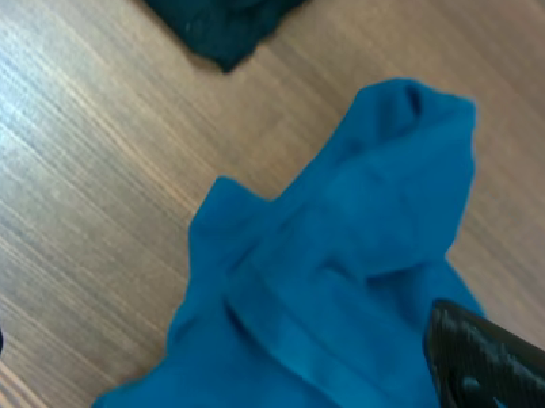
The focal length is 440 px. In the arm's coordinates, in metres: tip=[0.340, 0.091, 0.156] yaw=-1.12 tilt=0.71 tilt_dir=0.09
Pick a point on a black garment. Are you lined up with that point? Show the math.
Black garment: pixel (220, 21)
Spot straight below the gripper: (128, 278)
Gap right in the image ≈ 0.047 m
Gap up in the image ≈ 0.158 m
Image right, in the arm's axes = (cos(yaw), sin(yaw)) = (cos(-1.12), sin(-1.12)) = (0.436, -0.900)
Image up, in the arm's axes = (-sin(yaw), cos(yaw)) = (0.900, 0.436)
Move = gap right × image right + gap up × image up = 0.047 × (0.436, -0.900) + 0.158 × (0.900, 0.436) = (0.163, 0.027) m
Target = tip + move = (0.340, 0.091) + (0.163, 0.027) = (0.503, 0.118) m
Distance to move = √(0.163² + 0.027²) = 0.165 m
Lined up (within 0.02 m)? 0.165 ≥ 0.02, so no
